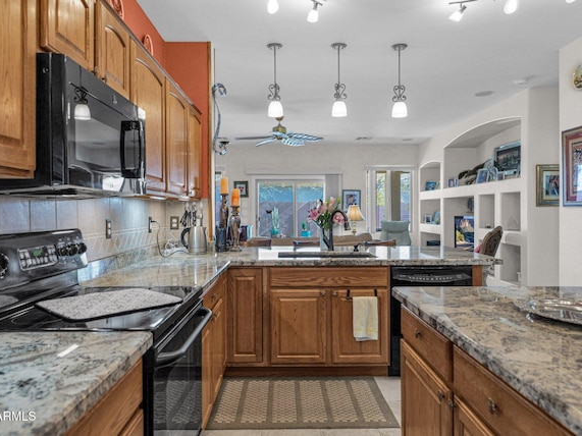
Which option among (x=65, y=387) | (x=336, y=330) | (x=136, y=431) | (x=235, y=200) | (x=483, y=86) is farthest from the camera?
(x=483, y=86)

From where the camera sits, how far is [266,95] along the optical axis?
4.97 meters

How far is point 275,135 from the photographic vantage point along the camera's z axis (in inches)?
213

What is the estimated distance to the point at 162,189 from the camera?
7.80 ft

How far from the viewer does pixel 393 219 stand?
8.80 meters

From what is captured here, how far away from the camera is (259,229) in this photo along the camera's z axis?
8644 millimetres

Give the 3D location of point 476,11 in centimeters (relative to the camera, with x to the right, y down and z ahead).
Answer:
(129, -144, 287)

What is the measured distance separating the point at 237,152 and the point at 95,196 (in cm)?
665

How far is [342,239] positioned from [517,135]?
10.1ft

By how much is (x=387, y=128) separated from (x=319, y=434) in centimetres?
556

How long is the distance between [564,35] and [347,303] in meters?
2.76

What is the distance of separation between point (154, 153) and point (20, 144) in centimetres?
112

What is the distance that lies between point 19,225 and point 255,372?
6.33 feet

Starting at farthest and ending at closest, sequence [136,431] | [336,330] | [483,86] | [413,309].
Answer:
[483,86], [336,330], [413,309], [136,431]

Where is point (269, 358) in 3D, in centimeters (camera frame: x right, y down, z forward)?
(-15, 97, 285)

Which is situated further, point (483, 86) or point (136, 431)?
point (483, 86)

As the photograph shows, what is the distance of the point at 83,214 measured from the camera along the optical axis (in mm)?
1998

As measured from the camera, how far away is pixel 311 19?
2667 mm

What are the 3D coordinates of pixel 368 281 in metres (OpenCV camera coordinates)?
(0.54, 0.44, 2.86)

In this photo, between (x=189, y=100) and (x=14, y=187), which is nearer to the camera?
(x=14, y=187)

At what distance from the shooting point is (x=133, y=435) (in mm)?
1057

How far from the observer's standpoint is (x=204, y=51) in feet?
11.3
